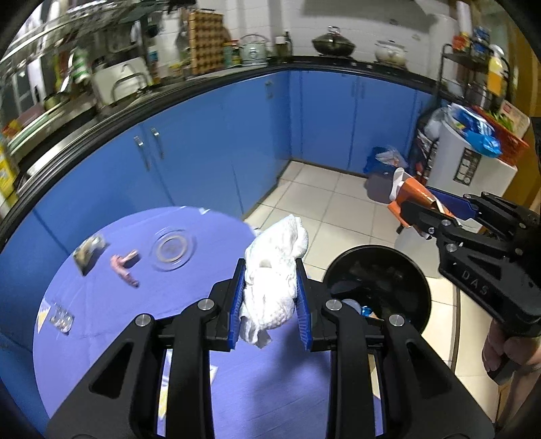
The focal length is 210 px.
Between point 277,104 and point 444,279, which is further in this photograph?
point 277,104

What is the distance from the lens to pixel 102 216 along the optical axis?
1.385 ft

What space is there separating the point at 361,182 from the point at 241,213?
89.4 centimetres

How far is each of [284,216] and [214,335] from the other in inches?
44.90

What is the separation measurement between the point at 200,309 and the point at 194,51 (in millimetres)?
1280

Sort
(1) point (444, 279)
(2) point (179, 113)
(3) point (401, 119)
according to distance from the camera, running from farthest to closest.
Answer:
(3) point (401, 119) > (1) point (444, 279) > (2) point (179, 113)

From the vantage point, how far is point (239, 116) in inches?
33.17

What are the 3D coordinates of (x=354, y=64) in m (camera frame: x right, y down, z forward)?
(0.557, -1.005, 1.019)

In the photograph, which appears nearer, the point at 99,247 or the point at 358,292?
the point at 99,247

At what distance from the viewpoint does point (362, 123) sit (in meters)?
1.143

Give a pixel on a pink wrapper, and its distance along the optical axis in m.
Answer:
(119, 267), 0.264 m

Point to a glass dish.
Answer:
(173, 248)

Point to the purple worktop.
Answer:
(113, 307)

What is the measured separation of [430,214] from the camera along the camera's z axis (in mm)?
118

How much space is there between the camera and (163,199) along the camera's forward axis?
0.620 meters

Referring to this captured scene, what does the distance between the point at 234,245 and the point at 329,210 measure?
0.986 meters

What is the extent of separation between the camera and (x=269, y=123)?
108.5cm

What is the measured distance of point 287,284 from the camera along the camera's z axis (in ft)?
0.330

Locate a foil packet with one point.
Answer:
(89, 253)

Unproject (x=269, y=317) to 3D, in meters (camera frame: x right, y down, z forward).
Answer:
(0.000, 0.047, 0.088)

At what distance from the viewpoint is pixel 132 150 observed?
458 mm

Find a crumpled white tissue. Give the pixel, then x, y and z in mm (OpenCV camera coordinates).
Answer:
(274, 274), at (2, 29, 104)
